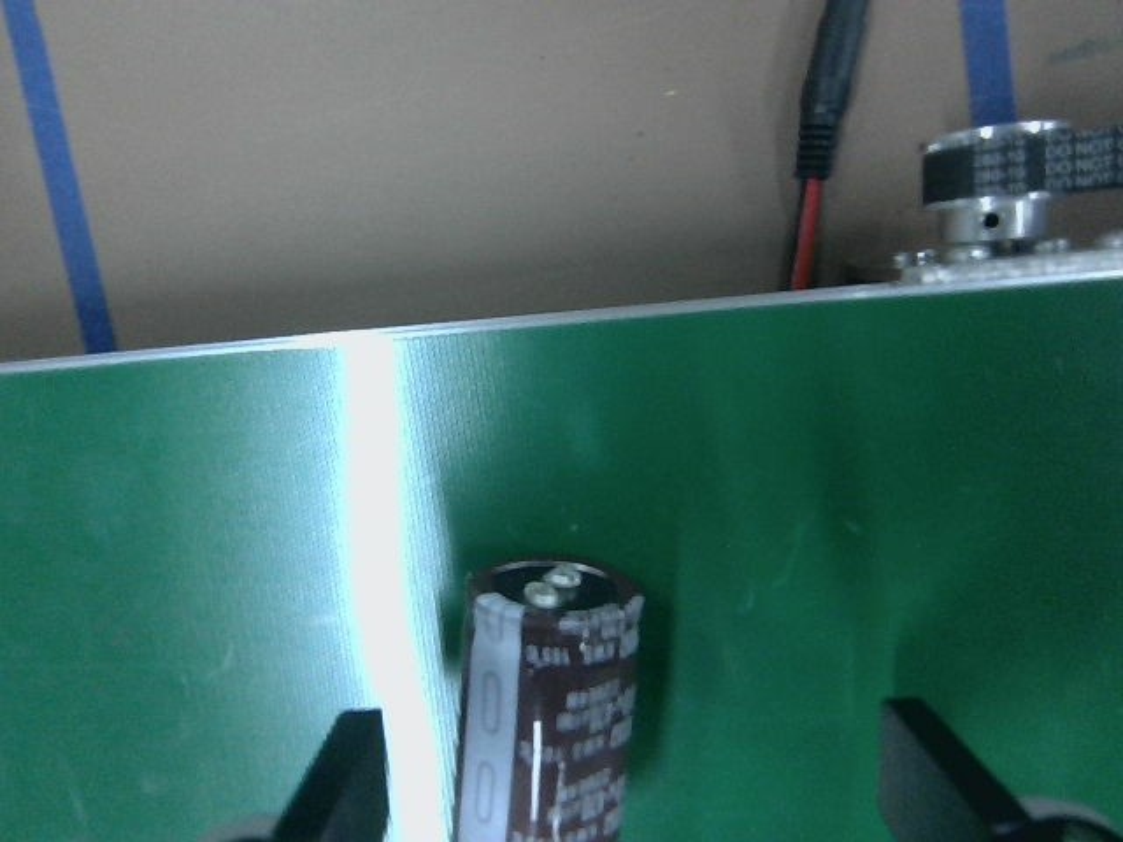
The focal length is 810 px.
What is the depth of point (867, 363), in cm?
14.2
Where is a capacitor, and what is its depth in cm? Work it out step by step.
Pixel: (553, 702)
Endpoints: (459, 696), (634, 710)
Span in the image = sqrt((634 - 459)**2 + (710 - 696)**2) = 176 px
Real span ~ 3.2 cm
Depth = focal length * real span / span in the image = 810 * 3.2 / 176 = 14.7 cm
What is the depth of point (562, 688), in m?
0.136
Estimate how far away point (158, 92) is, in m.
0.217
